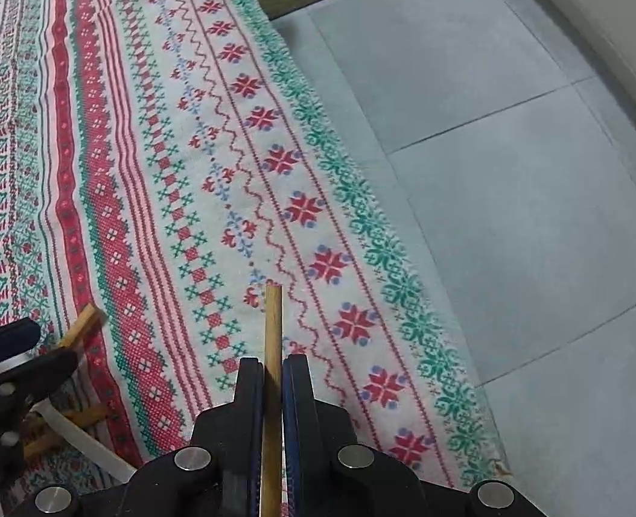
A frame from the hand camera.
Query: Can you estimate how far pixel x=501, y=142 is from pixel x=557, y=128? Answer in cm. Just the number.
Result: 8.4
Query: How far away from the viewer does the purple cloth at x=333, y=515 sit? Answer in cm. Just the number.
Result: Not visible.
Query: At which pixel can you see the patterned cloth, and how far away, in cm?
Result: x=125, y=180, 22.5 centimetres
